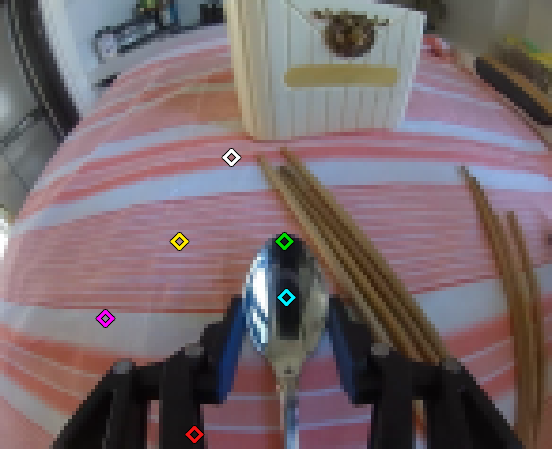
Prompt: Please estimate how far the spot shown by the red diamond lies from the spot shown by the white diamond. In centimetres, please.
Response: 18.3

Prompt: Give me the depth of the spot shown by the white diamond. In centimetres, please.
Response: 19.2

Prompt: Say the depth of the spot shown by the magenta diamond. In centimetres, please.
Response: 12.0

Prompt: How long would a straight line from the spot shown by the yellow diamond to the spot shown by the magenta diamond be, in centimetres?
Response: 7.3

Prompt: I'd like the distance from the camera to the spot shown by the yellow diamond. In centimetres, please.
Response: 14.9

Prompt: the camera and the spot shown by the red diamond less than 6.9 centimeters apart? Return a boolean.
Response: true

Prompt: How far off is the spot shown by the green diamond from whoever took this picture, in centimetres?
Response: 11.6

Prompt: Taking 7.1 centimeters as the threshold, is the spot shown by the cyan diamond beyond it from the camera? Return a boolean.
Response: true

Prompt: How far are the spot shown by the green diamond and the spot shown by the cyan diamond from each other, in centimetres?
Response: 2.8

